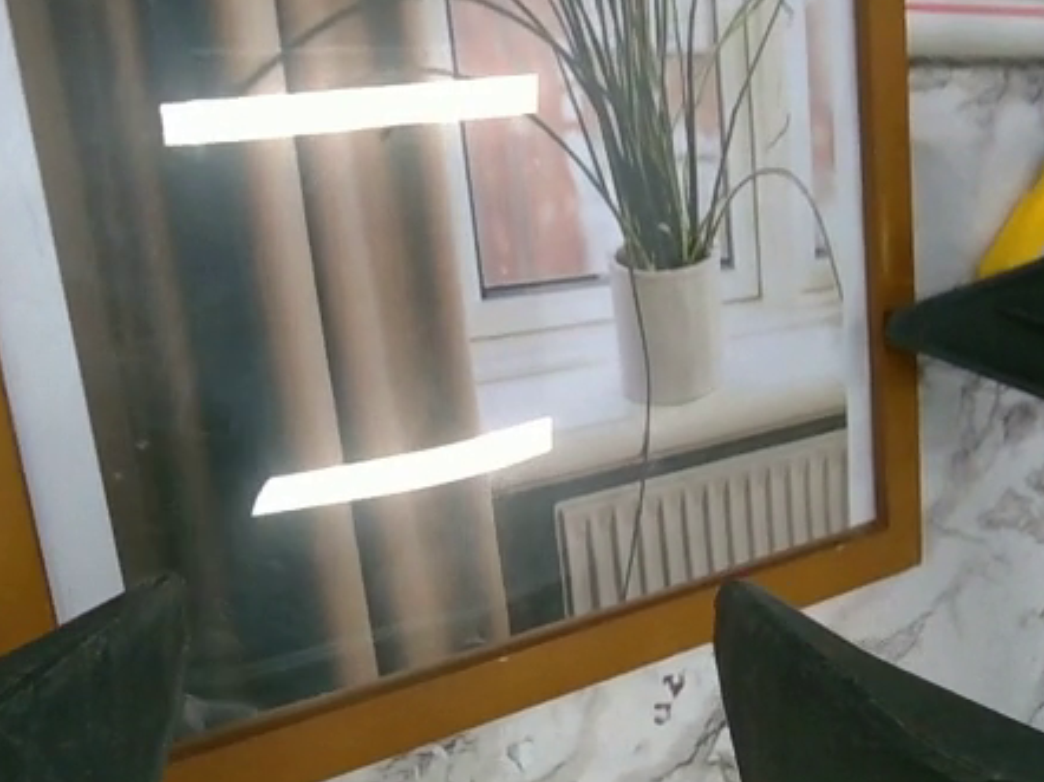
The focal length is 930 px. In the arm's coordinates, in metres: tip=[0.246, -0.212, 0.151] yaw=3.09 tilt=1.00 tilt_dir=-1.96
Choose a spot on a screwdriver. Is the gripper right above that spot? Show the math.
Screwdriver: at (1042, 206)
Where the gripper would land: (271, 570)
Error right in the picture ~ 0.352 m
Error up in the picture ~ 0.159 m
Picture right, in the arm's axes = (cos(yaw), sin(yaw)) = (cos(3.09), sin(3.09)) = (-0.999, 0.052)
Picture up, in the arm's axes = (-sin(yaw), cos(yaw)) = (-0.052, -0.999)
Move = error right * picture right + error up * picture up = 0.352 * (-0.999, 0.052) + 0.159 * (-0.052, -0.999) = (-0.360, -0.141) m
Target = tip + move = (0.246, -0.212) + (-0.360, -0.141) = (-0.114, -0.353) m
Distance to move = sqrt((-0.360)**2 + (-0.141)**2) = 0.387 m
Lined up (within 0.02 m)? 0.387 >= 0.02, so no
